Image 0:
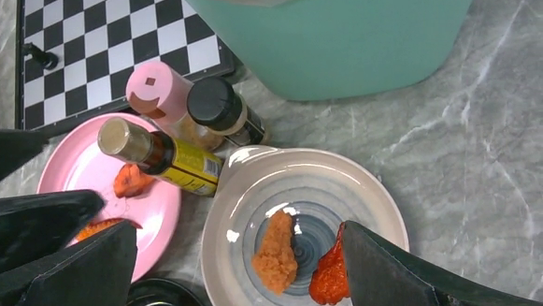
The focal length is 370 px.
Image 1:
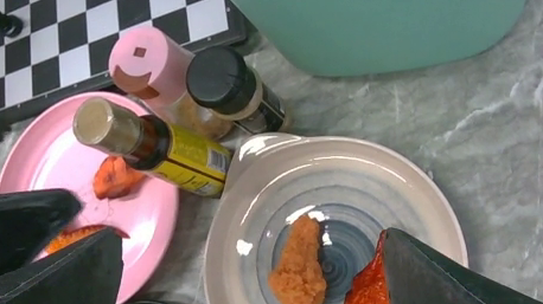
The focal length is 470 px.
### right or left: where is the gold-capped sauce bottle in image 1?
left

